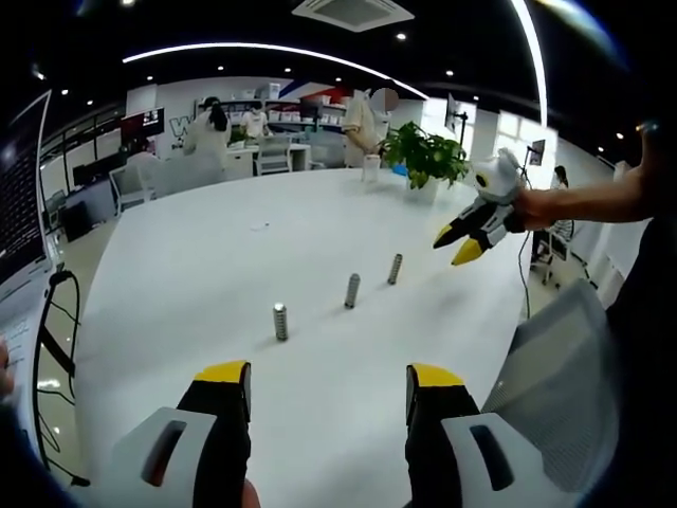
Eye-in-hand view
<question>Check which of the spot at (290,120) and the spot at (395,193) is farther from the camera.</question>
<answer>spot at (290,120)</answer>
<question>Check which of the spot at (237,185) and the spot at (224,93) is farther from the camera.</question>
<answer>spot at (224,93)</answer>
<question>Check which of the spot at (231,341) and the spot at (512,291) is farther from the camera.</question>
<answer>spot at (512,291)</answer>
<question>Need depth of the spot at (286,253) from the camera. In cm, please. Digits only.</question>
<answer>45.5</answer>
